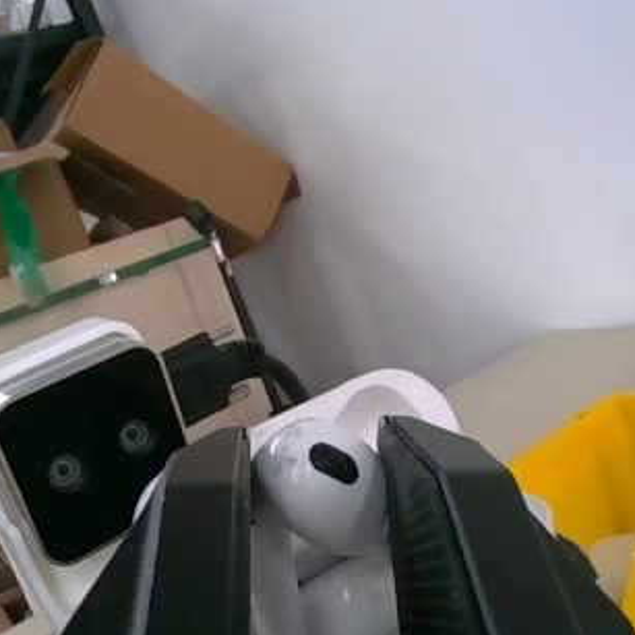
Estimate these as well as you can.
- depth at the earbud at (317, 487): 9.2 centimeters.
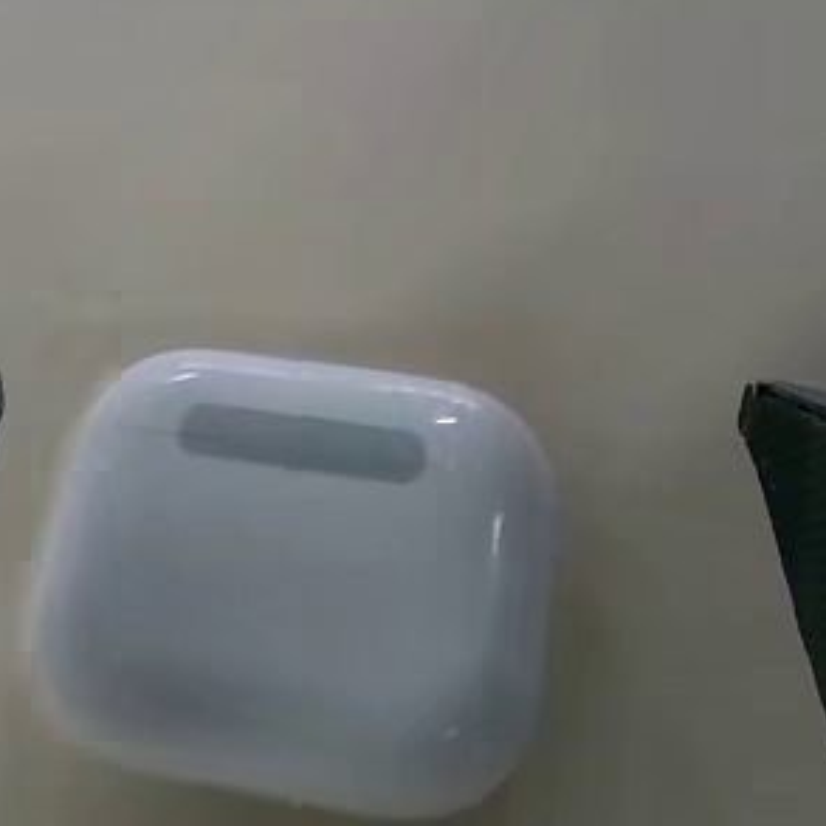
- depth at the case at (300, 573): 11.6 centimeters.
